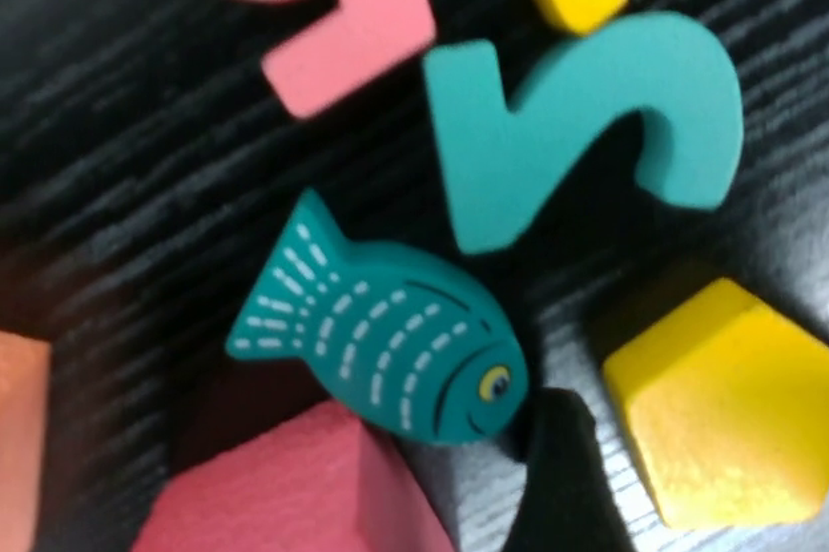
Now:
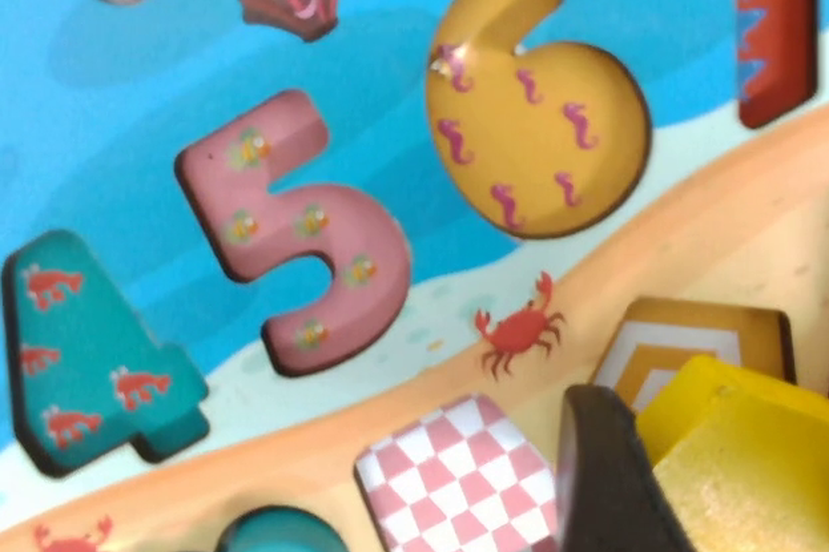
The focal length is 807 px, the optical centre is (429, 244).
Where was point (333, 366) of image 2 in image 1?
out of view
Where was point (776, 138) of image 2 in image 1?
out of view
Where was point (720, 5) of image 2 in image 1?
out of view
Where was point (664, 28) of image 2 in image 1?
out of view
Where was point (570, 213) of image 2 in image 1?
out of view
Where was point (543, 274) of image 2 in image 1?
out of view
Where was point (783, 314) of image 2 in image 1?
out of view
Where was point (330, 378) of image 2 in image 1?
out of view
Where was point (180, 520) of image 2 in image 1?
out of view
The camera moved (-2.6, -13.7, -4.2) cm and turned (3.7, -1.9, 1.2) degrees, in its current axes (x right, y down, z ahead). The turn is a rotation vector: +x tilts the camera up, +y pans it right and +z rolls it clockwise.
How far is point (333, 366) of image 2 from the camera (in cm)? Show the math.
Same point in image 1: out of view, so can't triangulate
Estimated depth ≈ 12.5 cm
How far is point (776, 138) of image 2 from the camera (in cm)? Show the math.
Same point in image 1: out of view, so can't triangulate
Estimated depth ≈ 12.0 cm
